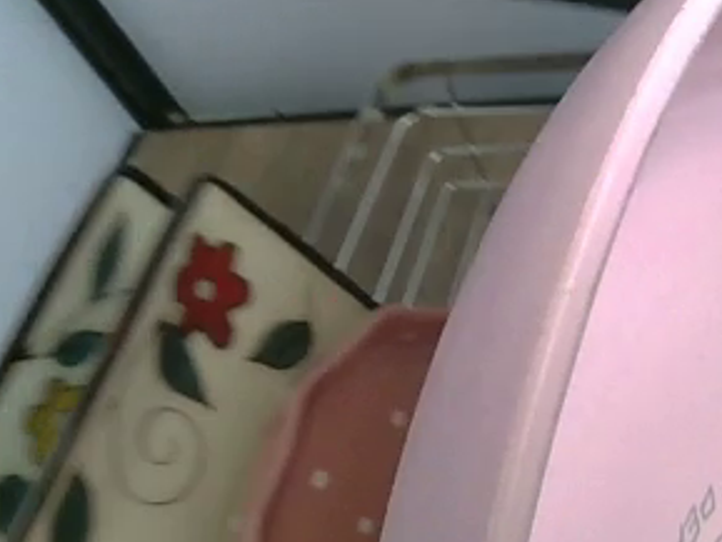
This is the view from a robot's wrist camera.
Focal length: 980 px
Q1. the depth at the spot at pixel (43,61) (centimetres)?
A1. 76.7 cm.

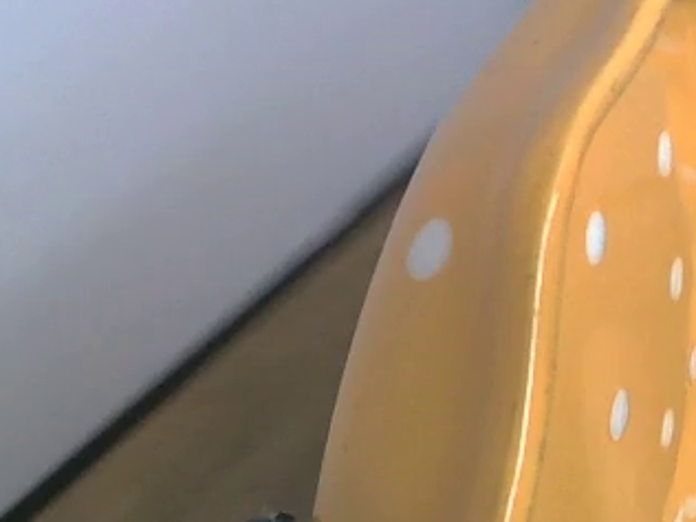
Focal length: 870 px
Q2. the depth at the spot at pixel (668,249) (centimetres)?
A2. 17.1 cm.

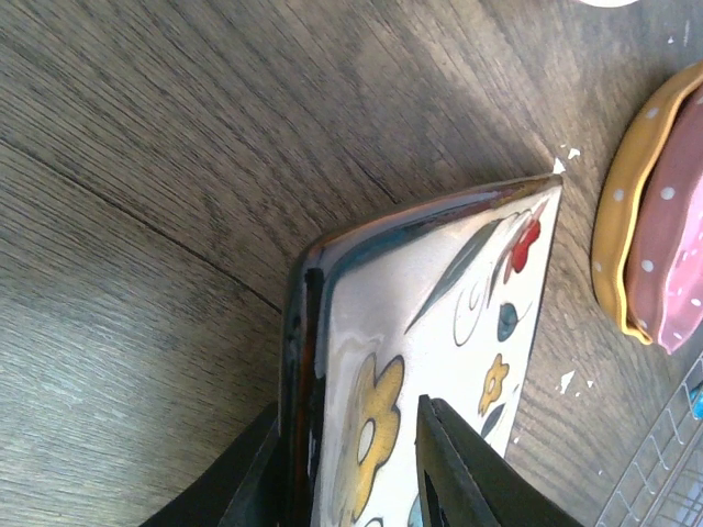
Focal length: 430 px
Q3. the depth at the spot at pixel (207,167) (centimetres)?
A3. 12.5 cm.

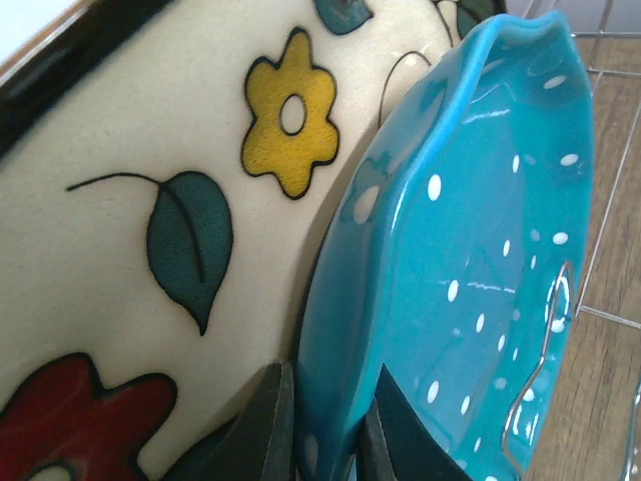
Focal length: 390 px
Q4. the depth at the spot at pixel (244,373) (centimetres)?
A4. 8.2 cm.

